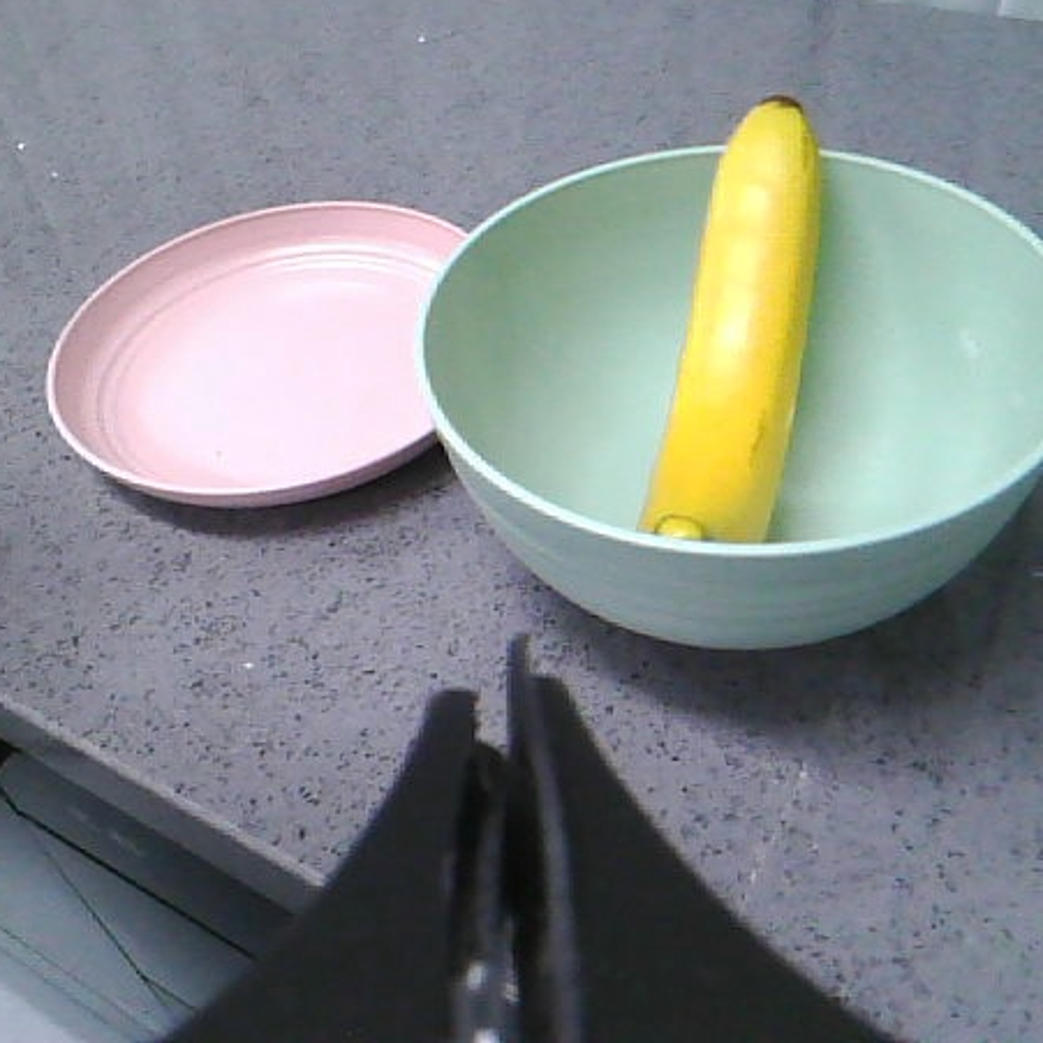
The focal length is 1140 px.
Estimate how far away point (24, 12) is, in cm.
85.1
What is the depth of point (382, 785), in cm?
35.0
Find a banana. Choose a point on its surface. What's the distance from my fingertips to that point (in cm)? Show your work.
Where the fingertips would meet: pixel (510, 773), depth ≈ 11.7 cm
Banana: pixel (715, 475), depth ≈ 34.6 cm
Ahead = object depth − fingertip depth = 34.6 − 11.7 = 22.9 cm
Right of the fingertips ≈ 6.8 cm
Down from the fingertips ≈ -2.8 cm
Total distance = √(ahead² + right² + down²) = √(22.9² + 6.8² + (-2.8)²) = 24.1 cm
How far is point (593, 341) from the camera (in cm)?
43.0
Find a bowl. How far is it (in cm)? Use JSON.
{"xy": [947, 371], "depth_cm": 38.9}
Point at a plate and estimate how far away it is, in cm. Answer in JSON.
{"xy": [239, 371], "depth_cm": 50.3}
